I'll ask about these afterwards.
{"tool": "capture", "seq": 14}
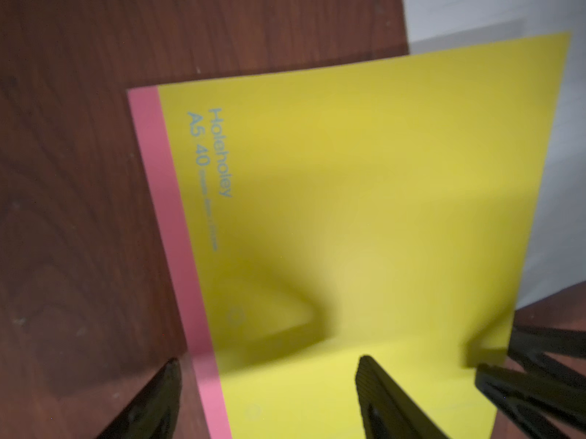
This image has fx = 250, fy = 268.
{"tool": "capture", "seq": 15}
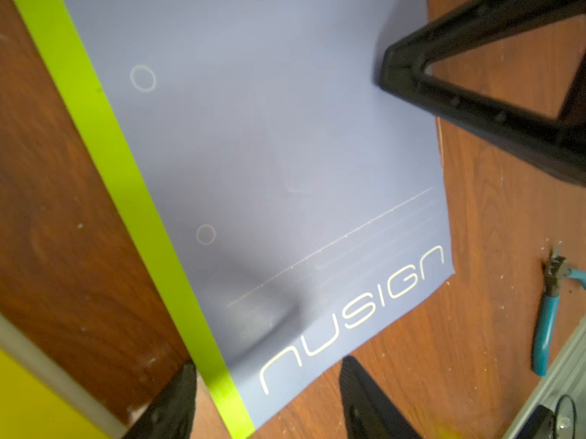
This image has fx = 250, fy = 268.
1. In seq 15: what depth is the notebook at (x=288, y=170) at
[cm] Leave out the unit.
10.0
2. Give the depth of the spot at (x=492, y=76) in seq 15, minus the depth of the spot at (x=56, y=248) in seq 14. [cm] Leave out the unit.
7.9
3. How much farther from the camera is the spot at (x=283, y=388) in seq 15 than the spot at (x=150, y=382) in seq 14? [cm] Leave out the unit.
4.3
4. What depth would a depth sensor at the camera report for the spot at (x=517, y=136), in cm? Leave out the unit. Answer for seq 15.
8.0
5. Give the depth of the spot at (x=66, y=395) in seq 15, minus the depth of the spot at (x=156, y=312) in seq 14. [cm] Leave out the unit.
-2.5
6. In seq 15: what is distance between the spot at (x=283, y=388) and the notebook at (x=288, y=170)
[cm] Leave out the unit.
9.5
